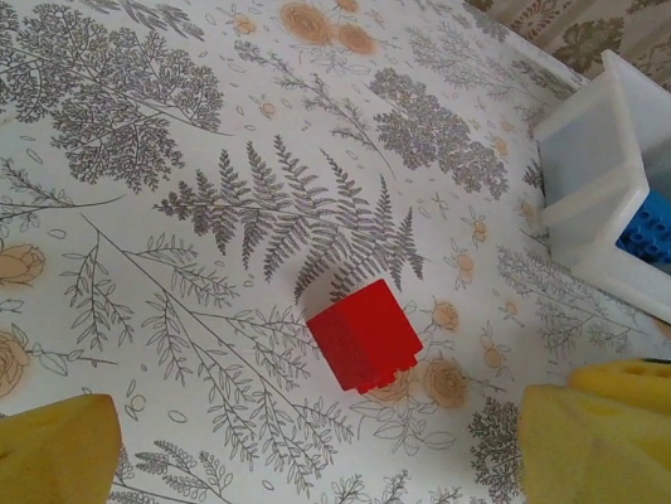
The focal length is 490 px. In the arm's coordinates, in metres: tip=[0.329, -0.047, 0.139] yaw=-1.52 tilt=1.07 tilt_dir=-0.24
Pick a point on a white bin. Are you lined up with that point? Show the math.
White bin: at (622, 139)
Going straight down, the gripper lands at: (169, 472)
Offset right in the image ≈ 0.255 m
Offset up in the image ≈ 0.204 m
Image right, in the arm's axes = (cos(yaw), sin(yaw)) = (cos(-1.52), sin(-1.52)) = (0.051, -0.999)
Image up, in the arm's axes = (-sin(yaw), cos(yaw)) = (0.999, 0.051)
Move = offset right × image right + offset up × image up = 0.255 × (0.051, -0.999) + 0.204 × (0.999, 0.051) = (0.217, -0.244) m
Goal = tip + move = (0.329, -0.047) + (0.217, -0.244) = (0.546, -0.291) m
Length of the move = √(0.217² + (-0.244)²) = 0.327 m
Lined up (within 0.02 m)? 0.327 ≥ 0.02, so no
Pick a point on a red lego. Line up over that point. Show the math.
Red lego: at (368, 340)
Going straight down, the gripper lands at: (169, 472)
Offset right in the image ≈ 0.074 m
Offset up in the image ≈ 0.053 m
Image right, in the arm's axes = (cos(yaw), sin(yaw)) = (cos(-1.52), sin(-1.52)) = (0.051, -0.999)
Image up, in the arm's axes = (-sin(yaw), cos(yaw)) = (0.999, 0.051)
Move = offset right × image right + offset up × image up = 0.074 × (0.051, -0.999) + 0.053 × (0.999, 0.051) = (0.057, -0.071) m
Goal = tip + move = (0.329, -0.047) + (0.057, -0.071) = (0.386, -0.118) m
Length of the move = √(0.057² + (-0.071)²) = 0.091 m
Lined up before the move (within 0.02 m)? 0.091 ≥ 0.02, so no
